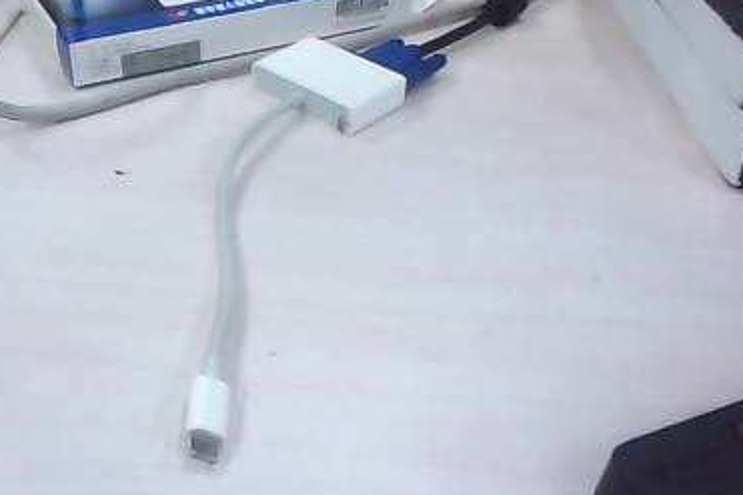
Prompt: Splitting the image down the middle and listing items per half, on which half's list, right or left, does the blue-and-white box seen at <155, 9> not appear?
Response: Right.

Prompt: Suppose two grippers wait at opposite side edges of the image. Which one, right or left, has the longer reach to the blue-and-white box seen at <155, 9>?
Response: Right.

